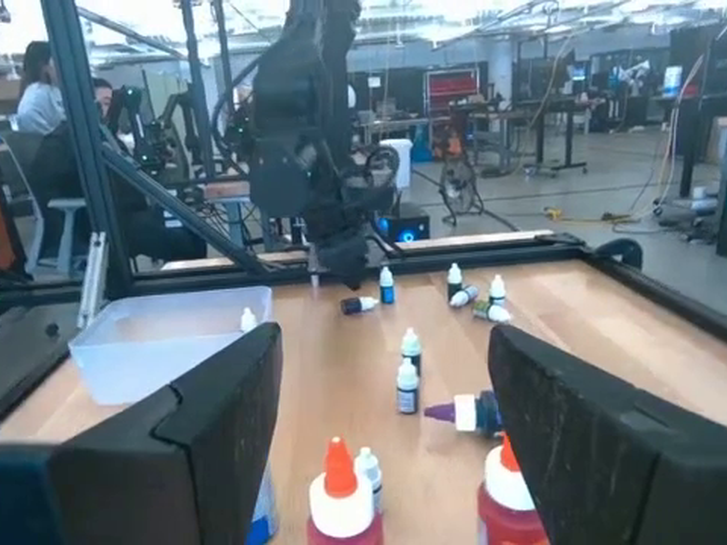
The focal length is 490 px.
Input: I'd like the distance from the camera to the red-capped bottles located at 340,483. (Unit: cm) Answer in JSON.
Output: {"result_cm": 20.5}
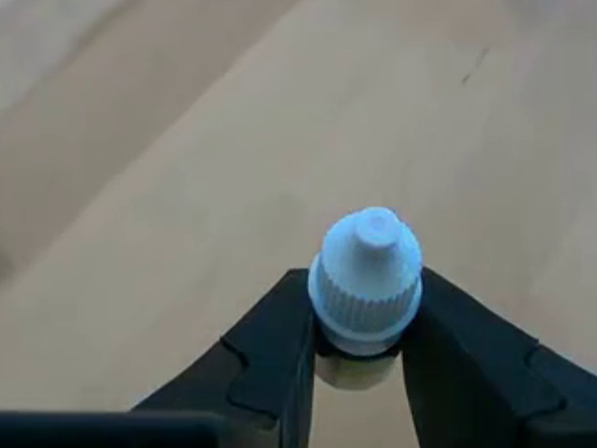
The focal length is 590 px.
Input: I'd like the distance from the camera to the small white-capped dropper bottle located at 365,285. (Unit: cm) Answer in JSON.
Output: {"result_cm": 8.8}
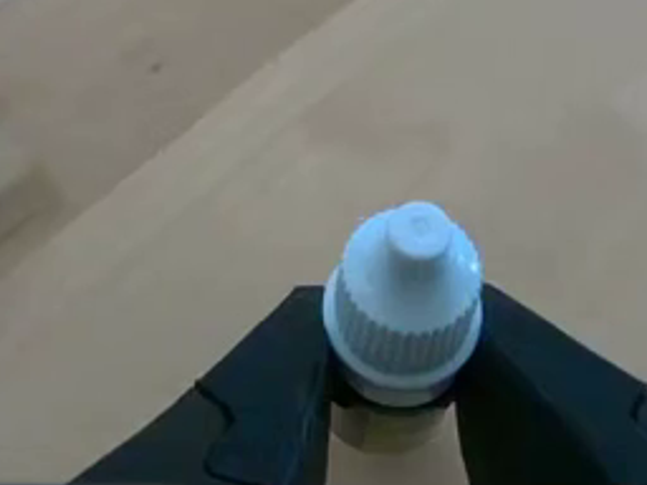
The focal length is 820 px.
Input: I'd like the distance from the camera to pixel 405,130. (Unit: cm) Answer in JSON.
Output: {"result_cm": 14.5}
